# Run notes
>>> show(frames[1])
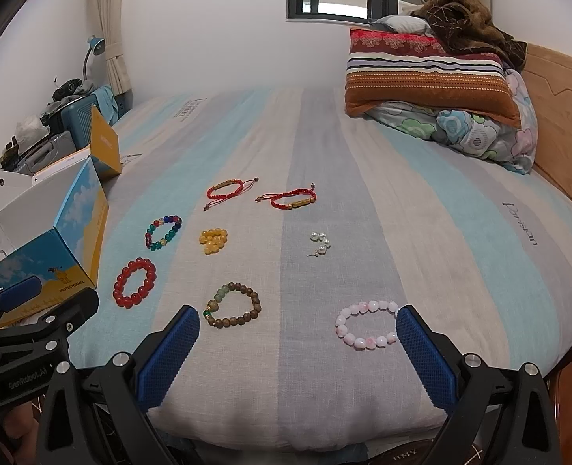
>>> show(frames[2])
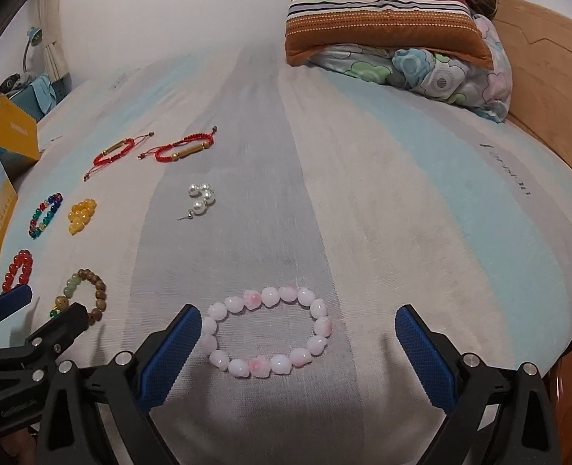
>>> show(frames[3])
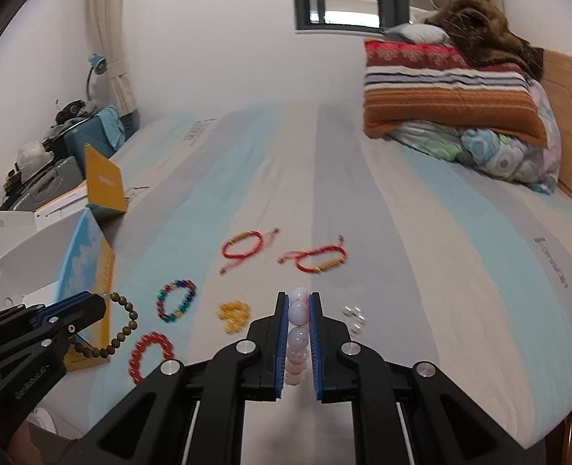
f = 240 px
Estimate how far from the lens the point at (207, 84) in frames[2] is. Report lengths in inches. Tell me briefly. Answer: It's roughly 21 inches from the lens.
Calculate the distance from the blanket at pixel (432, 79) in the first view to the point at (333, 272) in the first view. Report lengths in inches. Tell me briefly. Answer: I'd say 30 inches.
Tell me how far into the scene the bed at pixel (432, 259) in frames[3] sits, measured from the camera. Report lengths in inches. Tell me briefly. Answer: Approximately 13 inches.
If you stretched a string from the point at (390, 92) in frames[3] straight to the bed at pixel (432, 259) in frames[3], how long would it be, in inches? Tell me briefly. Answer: My estimate is 24 inches.
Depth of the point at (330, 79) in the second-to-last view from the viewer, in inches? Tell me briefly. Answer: Looks like 22 inches.
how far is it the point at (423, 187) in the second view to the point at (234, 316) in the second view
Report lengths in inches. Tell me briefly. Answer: Somewhere around 9 inches.
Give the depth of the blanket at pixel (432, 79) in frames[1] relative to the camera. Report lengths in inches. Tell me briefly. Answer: 23 inches, roughly.
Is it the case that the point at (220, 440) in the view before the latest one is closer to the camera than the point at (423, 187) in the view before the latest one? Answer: Yes.
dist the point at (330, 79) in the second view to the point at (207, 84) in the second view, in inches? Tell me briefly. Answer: About 13 inches.
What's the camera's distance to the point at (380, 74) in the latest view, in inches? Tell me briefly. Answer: The camera is 27 inches from the point at (380, 74) in the latest view.
